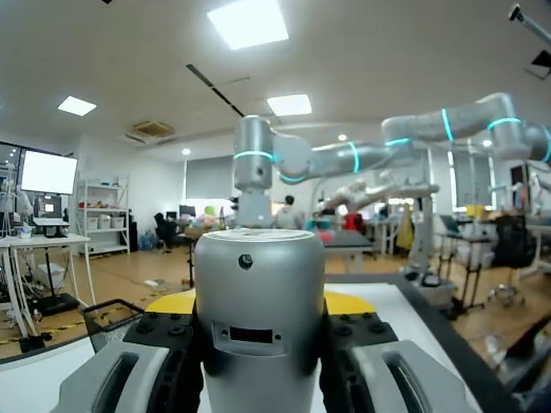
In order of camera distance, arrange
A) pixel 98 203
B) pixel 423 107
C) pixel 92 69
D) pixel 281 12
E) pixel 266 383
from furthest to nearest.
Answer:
pixel 98 203 → pixel 423 107 → pixel 92 69 → pixel 281 12 → pixel 266 383

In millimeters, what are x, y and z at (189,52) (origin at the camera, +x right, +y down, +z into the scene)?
(-896, -1629, 1826)

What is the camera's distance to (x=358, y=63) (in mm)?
2092

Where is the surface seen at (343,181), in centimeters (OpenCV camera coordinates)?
(164.6, -59.9, 520.8)

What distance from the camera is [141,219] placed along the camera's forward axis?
488.9 centimetres

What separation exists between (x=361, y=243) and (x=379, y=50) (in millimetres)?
2009

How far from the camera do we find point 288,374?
72 millimetres

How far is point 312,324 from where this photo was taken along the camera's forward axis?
0.081 meters

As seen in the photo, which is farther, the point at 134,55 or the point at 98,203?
the point at 98,203

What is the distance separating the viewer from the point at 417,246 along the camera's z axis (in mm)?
1909

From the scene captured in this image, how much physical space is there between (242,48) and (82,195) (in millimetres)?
4156

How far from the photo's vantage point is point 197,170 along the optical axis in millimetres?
5722

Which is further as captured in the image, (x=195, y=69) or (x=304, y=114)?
(x=304, y=114)

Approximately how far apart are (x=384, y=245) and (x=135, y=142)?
239.13 inches

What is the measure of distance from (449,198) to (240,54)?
5750 mm

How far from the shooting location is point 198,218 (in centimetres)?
237.8

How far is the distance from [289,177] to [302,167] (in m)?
0.051

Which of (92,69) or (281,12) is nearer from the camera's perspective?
(281,12)

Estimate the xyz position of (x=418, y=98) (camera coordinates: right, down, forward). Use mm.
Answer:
(2225, -1612, 2627)

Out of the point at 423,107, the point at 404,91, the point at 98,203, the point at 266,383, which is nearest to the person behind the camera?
the point at 266,383

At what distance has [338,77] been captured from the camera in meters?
2.430

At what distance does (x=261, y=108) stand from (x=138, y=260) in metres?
3.603

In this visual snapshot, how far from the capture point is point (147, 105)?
280.9cm
